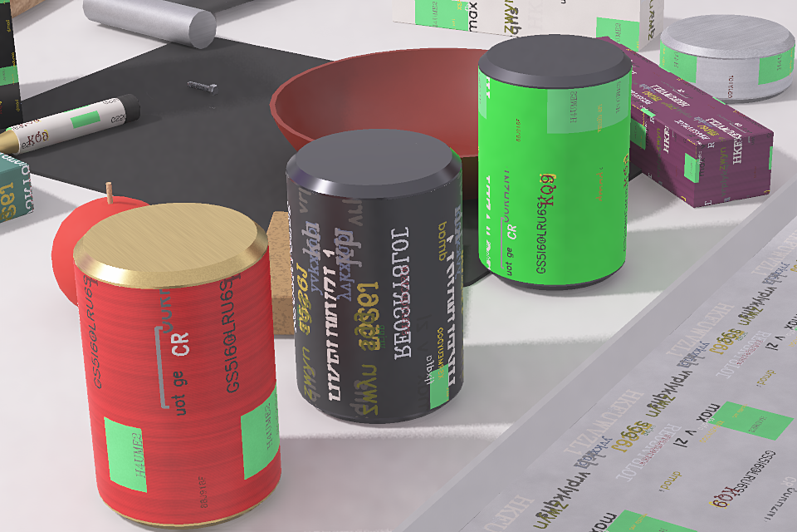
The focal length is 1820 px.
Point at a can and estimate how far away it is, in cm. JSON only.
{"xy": [179, 363], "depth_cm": 67.2}
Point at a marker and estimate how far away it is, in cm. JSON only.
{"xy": [70, 125], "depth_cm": 109.0}
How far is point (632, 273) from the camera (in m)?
0.913
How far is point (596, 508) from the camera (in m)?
2.011
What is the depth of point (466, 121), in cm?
108.4
